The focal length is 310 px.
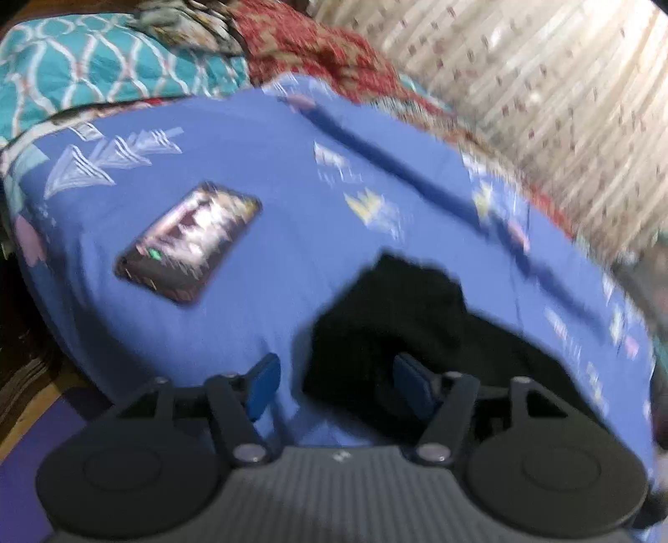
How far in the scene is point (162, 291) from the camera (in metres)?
0.19

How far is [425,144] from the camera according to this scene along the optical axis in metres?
0.65

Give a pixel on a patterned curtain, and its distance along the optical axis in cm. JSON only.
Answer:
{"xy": [543, 84], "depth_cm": 92.5}

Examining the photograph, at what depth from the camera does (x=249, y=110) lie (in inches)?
19.87

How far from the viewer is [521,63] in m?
0.91

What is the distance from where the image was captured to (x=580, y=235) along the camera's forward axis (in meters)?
0.88

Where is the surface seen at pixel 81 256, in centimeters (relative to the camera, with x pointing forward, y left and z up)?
(16.9, 19.2, 2.2)

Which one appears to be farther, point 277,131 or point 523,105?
point 523,105

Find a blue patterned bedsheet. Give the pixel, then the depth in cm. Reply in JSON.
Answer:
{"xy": [267, 167], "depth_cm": 38.0}

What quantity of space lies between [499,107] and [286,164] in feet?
3.90

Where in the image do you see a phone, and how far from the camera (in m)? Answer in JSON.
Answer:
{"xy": [188, 242], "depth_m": 0.228}

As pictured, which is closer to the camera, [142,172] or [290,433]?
[290,433]

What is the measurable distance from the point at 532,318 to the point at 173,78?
0.78 metres

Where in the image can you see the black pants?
(401,318)

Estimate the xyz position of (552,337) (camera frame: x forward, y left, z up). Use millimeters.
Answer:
(485, -399, -96)

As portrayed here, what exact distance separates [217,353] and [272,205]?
0.19 meters

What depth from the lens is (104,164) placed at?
0.777 ft

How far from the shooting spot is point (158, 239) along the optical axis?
0.21 metres

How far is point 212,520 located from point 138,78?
559mm

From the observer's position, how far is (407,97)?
0.79 meters
